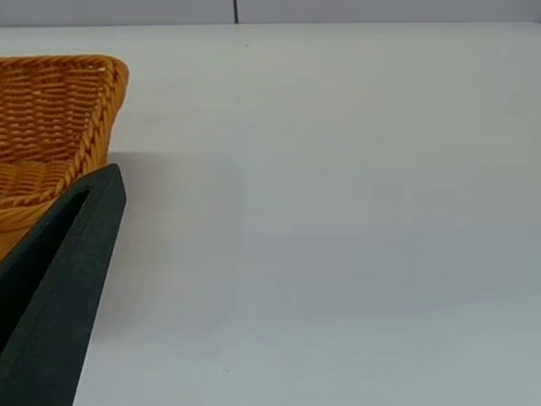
From the camera, how far is the spot at (442, 305) in cm?
38.1 cm

depth of the spot at (202, 220)
In cm, please.
43.8 cm

which of the spot at (201, 361) and the spot at (476, 269) does the camera see from farther away
the spot at (476, 269)

How distant is the spot at (201, 361) from the spot at (202, 220) in cm?
12.3 cm

how far is the spot at (525, 65) from the spot at (476, 269) in real life
In cm, please.
32.1 cm

Please estimate how far the spot at (537, 91) lies from the spot at (320, 185). In cm, please.
27.4 cm

